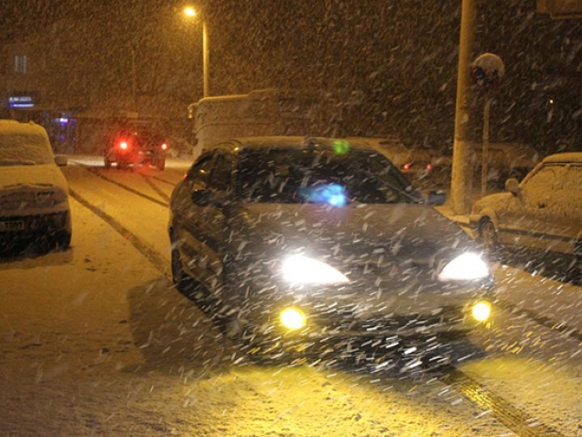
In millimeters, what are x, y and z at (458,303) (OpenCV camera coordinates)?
(1169, 596, 5712)

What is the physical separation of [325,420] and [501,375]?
152cm

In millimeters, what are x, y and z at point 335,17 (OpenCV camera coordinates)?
(2389, -10782, 44055)

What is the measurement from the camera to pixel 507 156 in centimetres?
2448

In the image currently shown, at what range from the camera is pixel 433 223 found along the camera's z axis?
639 centimetres

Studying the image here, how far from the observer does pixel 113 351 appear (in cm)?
607

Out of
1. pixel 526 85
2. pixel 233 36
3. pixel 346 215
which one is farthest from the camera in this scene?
pixel 233 36

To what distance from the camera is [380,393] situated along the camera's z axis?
518cm

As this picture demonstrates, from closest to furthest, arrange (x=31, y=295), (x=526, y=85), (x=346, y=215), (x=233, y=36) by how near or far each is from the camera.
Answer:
(x=346, y=215) → (x=31, y=295) → (x=526, y=85) → (x=233, y=36)

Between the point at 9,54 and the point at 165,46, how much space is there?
14071 millimetres

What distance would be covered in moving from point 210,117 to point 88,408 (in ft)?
95.2

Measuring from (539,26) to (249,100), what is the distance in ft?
47.5

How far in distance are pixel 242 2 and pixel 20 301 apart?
4555 cm

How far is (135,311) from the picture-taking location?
7.40 meters

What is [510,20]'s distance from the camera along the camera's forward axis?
35.7 m

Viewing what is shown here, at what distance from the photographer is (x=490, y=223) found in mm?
10956

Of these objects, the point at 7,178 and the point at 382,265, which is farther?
the point at 7,178

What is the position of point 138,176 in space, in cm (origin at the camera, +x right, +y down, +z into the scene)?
(-488, -135, 2634)

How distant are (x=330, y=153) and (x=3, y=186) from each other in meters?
4.81

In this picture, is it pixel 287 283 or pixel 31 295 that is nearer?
pixel 287 283

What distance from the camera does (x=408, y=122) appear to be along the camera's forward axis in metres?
37.7

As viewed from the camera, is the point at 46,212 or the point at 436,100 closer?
the point at 46,212

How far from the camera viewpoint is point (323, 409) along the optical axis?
192 inches
